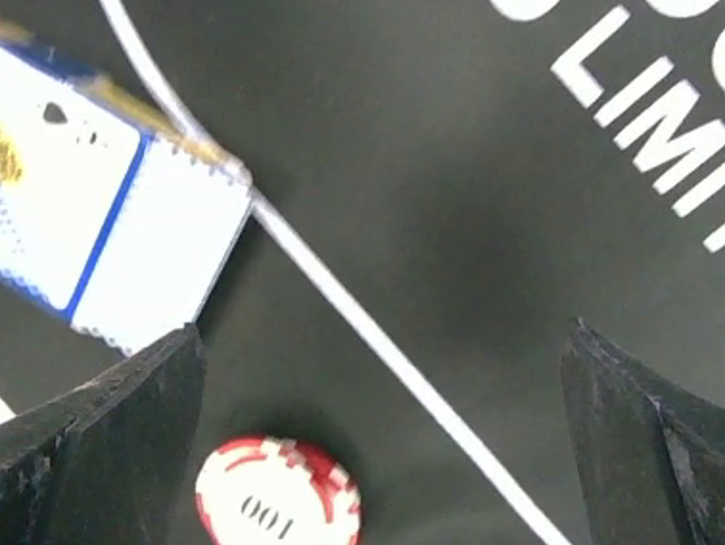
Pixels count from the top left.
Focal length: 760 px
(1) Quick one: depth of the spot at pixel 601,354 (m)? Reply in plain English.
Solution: Somewhere near 0.124 m.
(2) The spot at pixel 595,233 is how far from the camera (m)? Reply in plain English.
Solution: Looks like 0.213 m.
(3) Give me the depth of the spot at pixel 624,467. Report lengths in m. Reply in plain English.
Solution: The camera is 0.107 m from the spot at pixel 624,467.
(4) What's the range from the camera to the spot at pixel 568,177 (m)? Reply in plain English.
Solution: 0.211 m from the camera.
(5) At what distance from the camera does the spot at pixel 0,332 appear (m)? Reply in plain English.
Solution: It's 0.270 m away.
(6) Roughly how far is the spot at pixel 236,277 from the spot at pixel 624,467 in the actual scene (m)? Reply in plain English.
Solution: Just about 0.159 m.
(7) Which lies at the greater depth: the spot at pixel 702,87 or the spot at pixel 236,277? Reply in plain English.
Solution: The spot at pixel 236,277.
